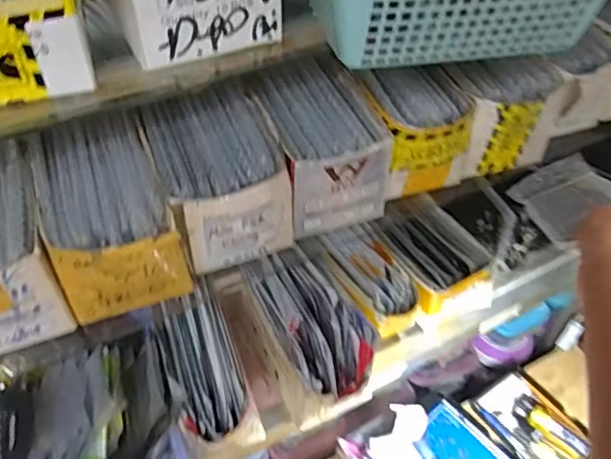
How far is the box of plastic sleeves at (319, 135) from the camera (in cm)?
54.1
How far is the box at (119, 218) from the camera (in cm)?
47.9
